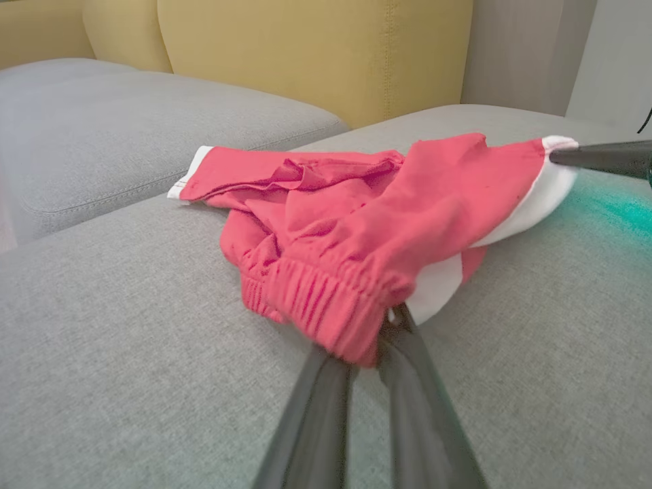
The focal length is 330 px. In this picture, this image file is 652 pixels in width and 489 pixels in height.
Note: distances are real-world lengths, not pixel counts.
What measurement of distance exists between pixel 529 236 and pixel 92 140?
638 mm

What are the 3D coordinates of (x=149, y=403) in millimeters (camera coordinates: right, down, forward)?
(-76, 69, 148)

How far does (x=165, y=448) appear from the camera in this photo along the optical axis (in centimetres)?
13.2

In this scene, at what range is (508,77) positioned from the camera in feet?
2.376

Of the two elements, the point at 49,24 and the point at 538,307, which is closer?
the point at 538,307

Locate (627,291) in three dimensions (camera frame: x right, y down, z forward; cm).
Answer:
(18.5, 2.8, 17.8)

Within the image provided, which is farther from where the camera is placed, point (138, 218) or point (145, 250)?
point (138, 218)

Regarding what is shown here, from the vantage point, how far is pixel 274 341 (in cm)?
16.6

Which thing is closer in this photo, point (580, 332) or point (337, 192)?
point (580, 332)

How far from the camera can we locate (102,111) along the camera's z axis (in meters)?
0.706

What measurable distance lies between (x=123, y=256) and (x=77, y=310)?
0.175 ft

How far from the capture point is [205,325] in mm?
180

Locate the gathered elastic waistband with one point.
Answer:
(320, 306)

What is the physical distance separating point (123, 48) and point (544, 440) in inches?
82.85

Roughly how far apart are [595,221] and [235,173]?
0.281m

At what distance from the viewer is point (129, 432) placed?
0.453 ft

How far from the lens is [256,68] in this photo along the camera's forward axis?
927mm

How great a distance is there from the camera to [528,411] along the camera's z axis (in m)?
0.130
